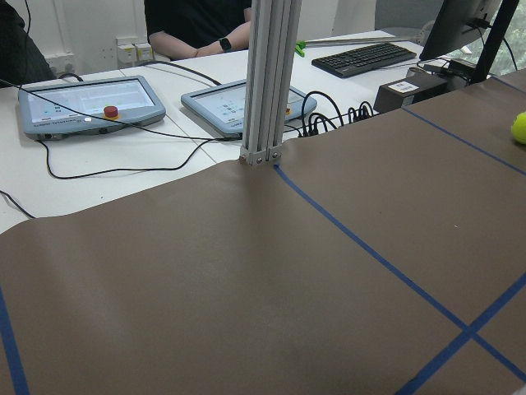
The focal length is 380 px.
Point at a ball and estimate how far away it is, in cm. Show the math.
Pixel: (519, 125)
Endpoints: (518, 115), (518, 141)
Size in pixels = 141 - 115 = 26 px
Real size ≈ 5.2 cm
Depth = focal length * real size / size in pixels = 380 * 5.2 / 26 = 76.0 cm
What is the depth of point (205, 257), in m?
0.47
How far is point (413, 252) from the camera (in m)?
0.51
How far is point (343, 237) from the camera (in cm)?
51.5
